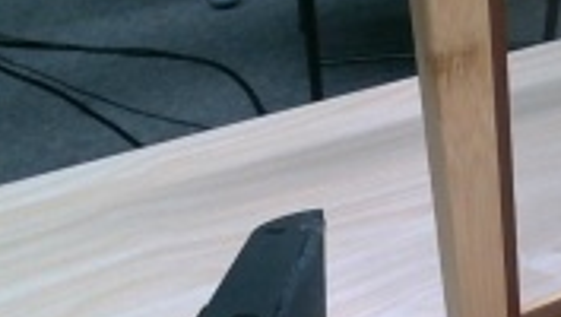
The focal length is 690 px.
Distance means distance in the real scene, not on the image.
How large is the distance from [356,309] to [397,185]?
0.093m

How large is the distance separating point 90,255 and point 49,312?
3.8cm

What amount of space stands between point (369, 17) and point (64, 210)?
1.366m

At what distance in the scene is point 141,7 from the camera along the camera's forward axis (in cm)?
177.4

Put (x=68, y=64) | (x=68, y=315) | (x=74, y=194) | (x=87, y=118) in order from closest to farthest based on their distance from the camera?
(x=68, y=315), (x=74, y=194), (x=87, y=118), (x=68, y=64)

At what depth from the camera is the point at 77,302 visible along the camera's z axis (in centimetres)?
36.9

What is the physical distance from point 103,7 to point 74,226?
4.794ft

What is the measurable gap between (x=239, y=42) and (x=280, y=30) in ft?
0.342

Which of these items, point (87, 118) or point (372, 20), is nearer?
point (87, 118)

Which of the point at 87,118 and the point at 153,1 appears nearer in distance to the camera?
the point at 87,118

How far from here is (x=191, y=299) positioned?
0.363 m

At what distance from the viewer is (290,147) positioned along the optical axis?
0.440 m

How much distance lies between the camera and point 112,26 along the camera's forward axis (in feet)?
5.652

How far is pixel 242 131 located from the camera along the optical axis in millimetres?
454

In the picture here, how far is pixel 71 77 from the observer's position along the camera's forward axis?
5.226 ft

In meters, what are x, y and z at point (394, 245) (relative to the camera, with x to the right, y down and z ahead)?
(0.063, 0.048, 0.374)

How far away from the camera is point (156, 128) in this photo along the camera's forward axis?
145.1cm

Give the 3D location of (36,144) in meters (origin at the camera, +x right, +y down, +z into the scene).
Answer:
(-0.459, -0.022, 1.444)

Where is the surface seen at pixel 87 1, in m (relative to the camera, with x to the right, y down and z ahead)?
(-0.448, -0.369, 1.813)

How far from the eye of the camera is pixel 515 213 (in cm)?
21.0

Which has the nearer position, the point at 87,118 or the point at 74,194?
the point at 74,194

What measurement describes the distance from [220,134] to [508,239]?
269 mm

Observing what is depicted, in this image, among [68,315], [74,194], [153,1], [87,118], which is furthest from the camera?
[153,1]
